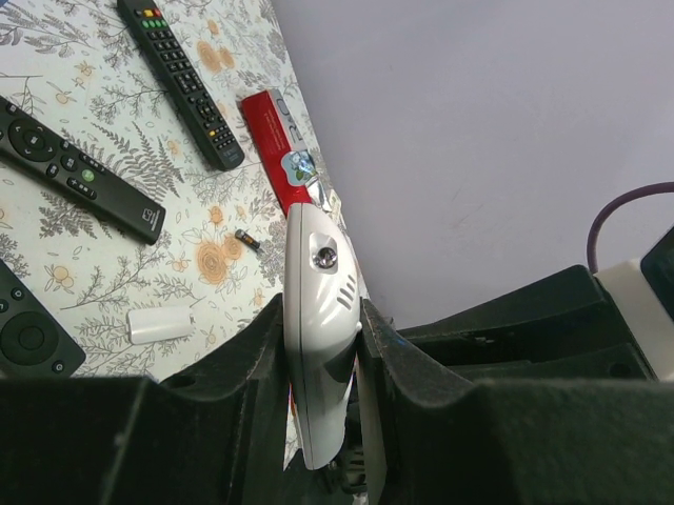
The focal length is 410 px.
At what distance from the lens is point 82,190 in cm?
29.6

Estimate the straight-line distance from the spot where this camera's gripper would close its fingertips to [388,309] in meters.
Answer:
0.691

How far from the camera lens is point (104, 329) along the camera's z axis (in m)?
0.301

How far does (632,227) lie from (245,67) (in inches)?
24.86

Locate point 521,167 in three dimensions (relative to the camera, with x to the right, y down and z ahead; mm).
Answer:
(316, -145, 671)

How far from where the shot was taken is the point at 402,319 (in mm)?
820

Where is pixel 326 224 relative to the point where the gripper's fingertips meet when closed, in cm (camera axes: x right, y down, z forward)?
(0.1, -2.6, -3.9)

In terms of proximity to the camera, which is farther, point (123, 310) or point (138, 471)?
point (123, 310)

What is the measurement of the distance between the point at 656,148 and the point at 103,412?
77.2 cm

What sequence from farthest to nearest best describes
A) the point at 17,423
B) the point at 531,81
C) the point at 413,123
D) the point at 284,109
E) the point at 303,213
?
the point at 413,123
the point at 531,81
the point at 284,109
the point at 303,213
the point at 17,423

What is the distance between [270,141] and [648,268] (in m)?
0.444

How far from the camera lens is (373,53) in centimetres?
71.1

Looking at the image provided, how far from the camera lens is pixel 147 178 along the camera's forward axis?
372 mm

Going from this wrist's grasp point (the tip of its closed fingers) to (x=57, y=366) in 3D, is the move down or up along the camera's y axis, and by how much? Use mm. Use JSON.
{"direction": "down", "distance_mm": 51}

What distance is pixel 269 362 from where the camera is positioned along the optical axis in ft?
0.289

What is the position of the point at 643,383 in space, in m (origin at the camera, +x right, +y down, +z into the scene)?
(0.027, 0.011, 0.034)

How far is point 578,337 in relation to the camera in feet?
0.643

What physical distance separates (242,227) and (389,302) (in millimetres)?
422

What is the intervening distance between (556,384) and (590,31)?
0.747 meters

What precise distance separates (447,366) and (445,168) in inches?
22.45

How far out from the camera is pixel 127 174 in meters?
0.353

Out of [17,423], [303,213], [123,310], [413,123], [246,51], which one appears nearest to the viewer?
[17,423]

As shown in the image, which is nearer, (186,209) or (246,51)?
(186,209)

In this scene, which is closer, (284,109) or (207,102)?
(207,102)

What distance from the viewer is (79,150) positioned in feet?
0.998

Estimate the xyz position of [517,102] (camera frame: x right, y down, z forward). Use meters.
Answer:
(0.300, -0.244, 0.650)

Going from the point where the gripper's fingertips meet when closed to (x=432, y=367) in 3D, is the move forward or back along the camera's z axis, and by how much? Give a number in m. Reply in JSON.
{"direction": "back", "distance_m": 0.066}
